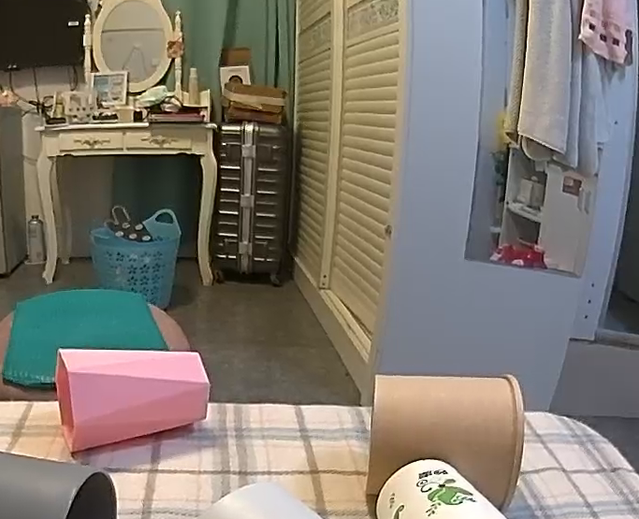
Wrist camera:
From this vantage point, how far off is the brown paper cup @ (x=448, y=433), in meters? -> 0.310 m.
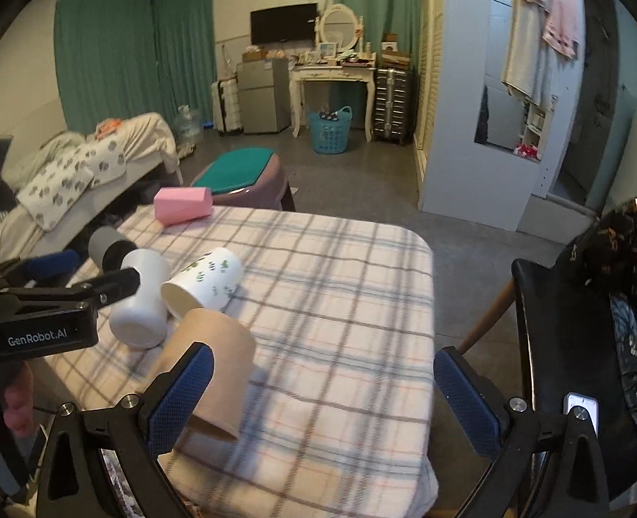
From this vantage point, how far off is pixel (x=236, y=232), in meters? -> 0.401 m.
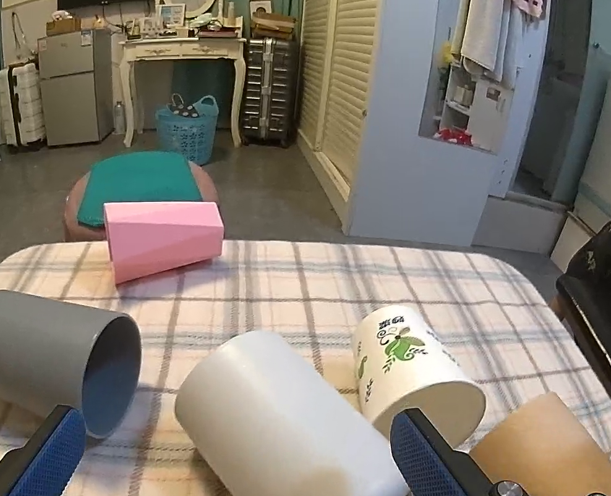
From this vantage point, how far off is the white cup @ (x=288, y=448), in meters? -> 0.131 m.
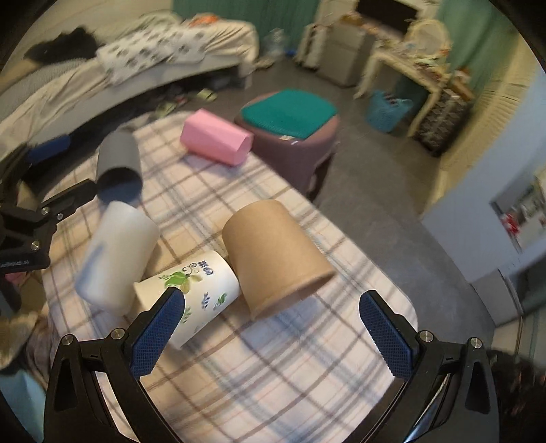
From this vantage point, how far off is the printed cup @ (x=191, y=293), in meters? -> 0.153 m.
